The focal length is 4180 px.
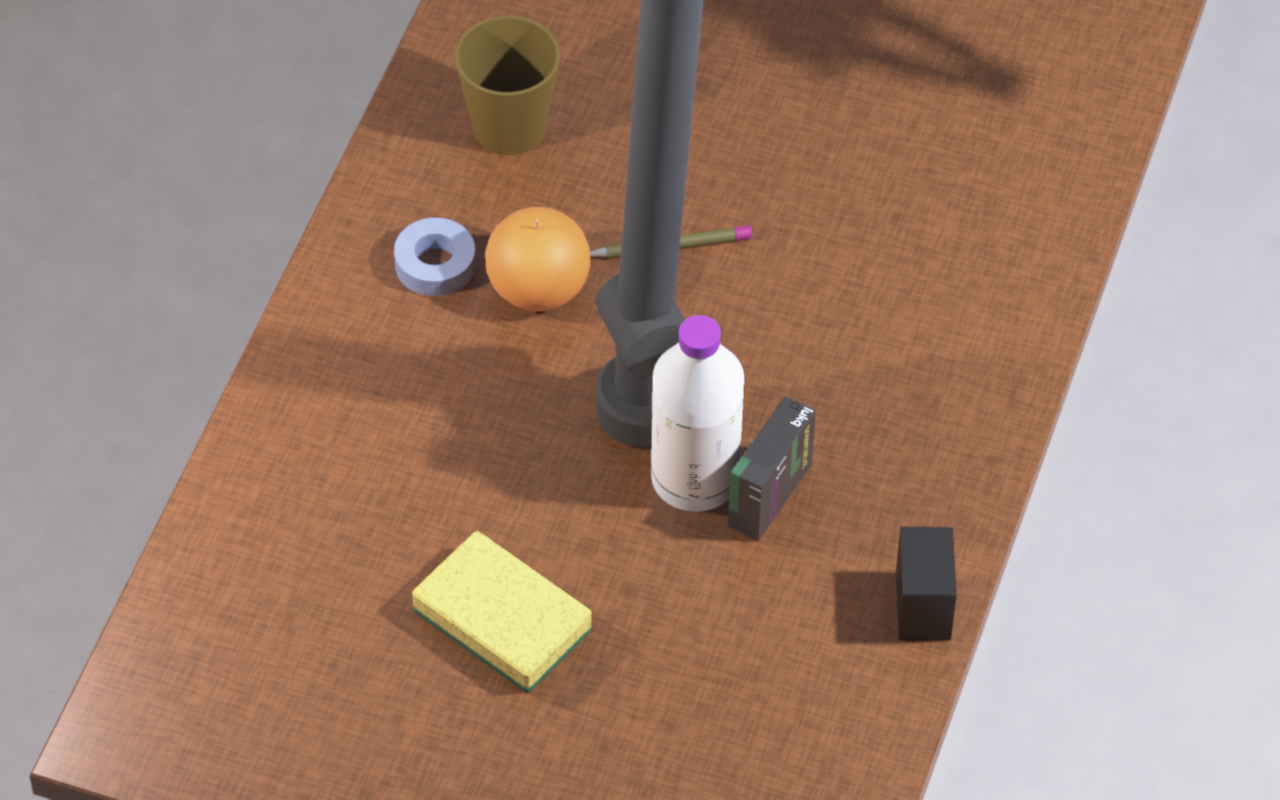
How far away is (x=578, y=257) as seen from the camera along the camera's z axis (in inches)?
127.15

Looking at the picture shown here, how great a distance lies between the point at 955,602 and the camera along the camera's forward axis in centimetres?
305.1

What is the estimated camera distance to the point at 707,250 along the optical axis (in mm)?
3308

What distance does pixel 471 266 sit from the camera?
10.763 ft

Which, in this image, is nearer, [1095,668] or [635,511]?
[635,511]

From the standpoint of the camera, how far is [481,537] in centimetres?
311.2

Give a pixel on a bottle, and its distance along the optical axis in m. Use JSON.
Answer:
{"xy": [696, 418], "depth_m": 3.063}

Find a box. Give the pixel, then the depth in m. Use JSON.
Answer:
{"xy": [925, 583], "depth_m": 3.049}

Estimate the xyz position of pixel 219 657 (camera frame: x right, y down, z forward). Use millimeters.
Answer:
(-310, 190, 3079)

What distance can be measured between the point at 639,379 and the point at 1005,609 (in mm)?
1145

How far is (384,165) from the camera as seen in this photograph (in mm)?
3357

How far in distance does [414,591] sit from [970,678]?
1191mm

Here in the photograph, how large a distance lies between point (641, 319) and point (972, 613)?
0.329 meters

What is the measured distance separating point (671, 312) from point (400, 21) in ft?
5.363

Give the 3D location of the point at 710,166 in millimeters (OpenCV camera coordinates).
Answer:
(57, -188, 3359)

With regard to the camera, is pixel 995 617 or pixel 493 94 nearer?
pixel 493 94

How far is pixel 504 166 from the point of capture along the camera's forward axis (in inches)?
132.19

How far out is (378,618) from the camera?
310.0 cm

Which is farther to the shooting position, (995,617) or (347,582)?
(995,617)
